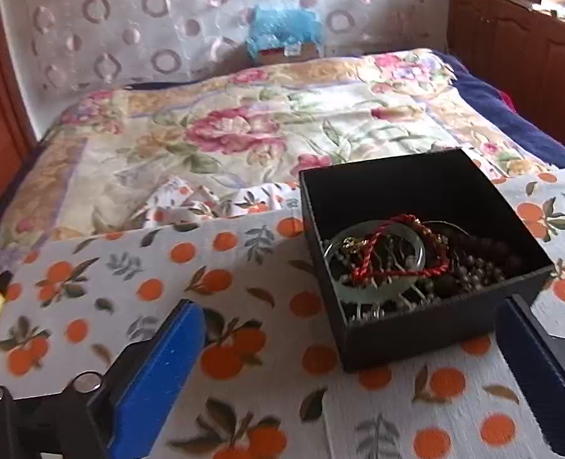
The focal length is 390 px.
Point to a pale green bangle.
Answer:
(372,254)

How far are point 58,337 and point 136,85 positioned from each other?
4.164 ft

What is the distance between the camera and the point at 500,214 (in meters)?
0.225

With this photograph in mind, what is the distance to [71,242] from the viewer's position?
0.319 meters

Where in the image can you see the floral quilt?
[238, 138]

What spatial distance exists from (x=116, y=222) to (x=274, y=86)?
70.3 centimetres

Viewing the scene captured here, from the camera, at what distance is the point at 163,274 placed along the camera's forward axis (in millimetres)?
284

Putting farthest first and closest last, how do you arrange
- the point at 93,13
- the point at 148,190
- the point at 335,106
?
the point at 93,13, the point at 335,106, the point at 148,190

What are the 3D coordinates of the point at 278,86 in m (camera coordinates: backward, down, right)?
(-1.198, -0.462, -0.024)

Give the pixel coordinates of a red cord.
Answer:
(402, 245)

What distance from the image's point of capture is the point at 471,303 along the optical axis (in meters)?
0.181

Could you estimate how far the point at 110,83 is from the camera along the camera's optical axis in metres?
1.826

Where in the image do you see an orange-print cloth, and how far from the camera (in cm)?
(352, 446), 18.1 cm

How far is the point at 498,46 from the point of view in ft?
4.978

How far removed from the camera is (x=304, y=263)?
0.279 meters

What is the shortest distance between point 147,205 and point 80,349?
554 mm

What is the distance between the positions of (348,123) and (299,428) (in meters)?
0.895

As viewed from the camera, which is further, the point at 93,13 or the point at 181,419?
the point at 93,13

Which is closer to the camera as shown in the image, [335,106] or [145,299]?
[145,299]

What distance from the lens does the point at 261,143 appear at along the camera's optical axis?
0.950m

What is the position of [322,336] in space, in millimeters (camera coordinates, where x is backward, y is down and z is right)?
(-234, 67, 23)
